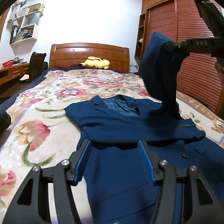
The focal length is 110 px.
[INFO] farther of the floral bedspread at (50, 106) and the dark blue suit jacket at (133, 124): The floral bedspread.
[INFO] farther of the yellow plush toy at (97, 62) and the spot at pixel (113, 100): The yellow plush toy at (97, 62).
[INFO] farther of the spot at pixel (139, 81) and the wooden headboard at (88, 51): The wooden headboard at (88, 51).
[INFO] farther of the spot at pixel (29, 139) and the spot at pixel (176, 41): The spot at pixel (176, 41).
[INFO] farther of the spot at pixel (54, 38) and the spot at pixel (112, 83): The spot at pixel (54, 38).
